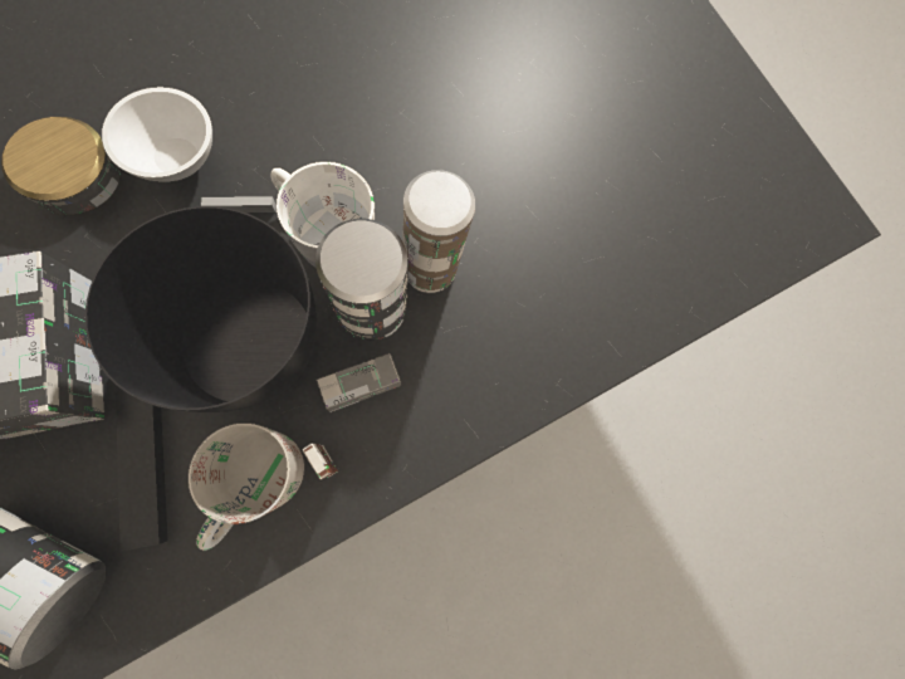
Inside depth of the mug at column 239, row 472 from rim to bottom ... 6.6 cm
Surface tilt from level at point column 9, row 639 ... 14 degrees
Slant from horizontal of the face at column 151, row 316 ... 80 degrees
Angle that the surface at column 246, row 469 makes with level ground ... 0 degrees
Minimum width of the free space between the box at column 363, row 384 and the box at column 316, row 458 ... 3.0 cm
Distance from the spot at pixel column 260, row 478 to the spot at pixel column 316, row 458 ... 7.8 cm
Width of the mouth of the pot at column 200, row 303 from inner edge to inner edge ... 14.6 cm
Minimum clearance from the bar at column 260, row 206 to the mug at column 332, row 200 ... 1.2 cm
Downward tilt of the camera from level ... 75 degrees
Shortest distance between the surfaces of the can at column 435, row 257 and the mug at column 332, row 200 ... 2.9 cm
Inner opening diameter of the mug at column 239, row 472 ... 6.8 cm
